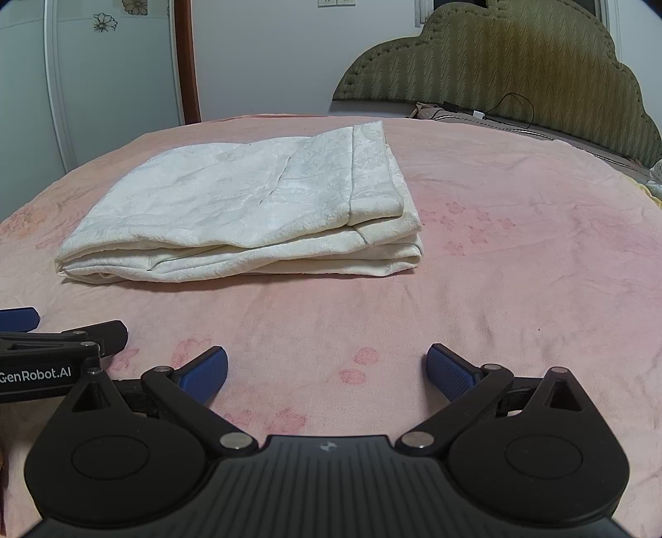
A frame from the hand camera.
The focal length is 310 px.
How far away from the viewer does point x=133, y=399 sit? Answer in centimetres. 7.3 centimeters
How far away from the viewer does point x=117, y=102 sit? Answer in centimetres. 84.6 centimeters
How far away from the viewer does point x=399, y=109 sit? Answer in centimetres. 124.8 centimeters
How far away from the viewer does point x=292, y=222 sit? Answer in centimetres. 17.6 centimeters
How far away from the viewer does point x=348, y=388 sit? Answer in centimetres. 12.8 centimeters
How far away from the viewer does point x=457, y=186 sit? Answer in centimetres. 30.9 centimeters
